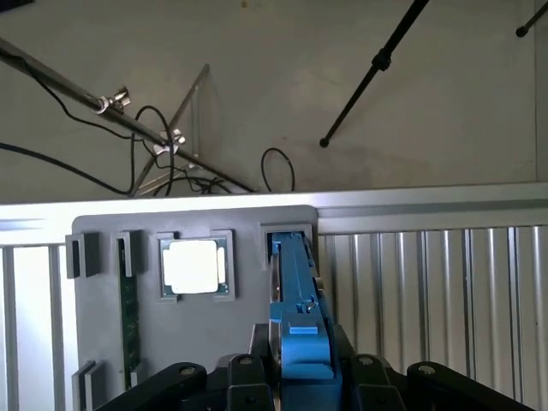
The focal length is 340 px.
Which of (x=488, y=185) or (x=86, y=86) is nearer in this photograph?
(x=488, y=185)

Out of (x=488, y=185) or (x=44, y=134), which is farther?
(x=44, y=134)

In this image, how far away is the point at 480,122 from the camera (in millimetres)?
1142

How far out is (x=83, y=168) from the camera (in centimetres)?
112.6

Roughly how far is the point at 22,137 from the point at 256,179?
809mm

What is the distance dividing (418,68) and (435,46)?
0.098 metres

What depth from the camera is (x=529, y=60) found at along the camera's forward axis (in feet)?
3.757

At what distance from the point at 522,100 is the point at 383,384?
55.23 inches

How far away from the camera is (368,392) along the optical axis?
3.27 inches

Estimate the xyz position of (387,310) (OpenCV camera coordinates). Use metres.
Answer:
(0.099, 0.088, 0.292)

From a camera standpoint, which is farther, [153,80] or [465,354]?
[153,80]

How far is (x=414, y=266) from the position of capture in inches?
11.51

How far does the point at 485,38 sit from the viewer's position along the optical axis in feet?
3.774

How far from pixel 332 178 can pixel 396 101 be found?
1.129 ft

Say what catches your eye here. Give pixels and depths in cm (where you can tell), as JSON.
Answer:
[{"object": "tray", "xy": [230, 335], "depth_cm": 28.3}, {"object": "green memory stick", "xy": [128, 317], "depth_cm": 26.9}, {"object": "square processor chip", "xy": [194, 265], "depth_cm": 27.1}, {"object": "disk", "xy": [294, 291]}]

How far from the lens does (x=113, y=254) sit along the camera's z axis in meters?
0.281

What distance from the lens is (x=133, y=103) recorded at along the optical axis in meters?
1.136

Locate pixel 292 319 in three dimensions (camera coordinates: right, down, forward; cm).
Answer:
(0.6, 3.6, 11.0)
